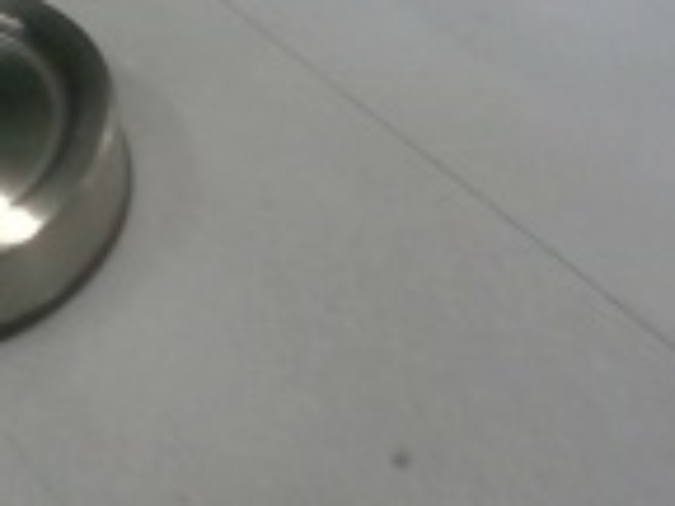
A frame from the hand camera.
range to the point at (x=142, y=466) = 15.5 cm
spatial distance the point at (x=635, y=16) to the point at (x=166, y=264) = 11.3 cm
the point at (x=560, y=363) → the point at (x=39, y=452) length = 8.6 cm
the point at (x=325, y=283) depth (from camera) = 17.9 cm
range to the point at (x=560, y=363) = 17.2 cm
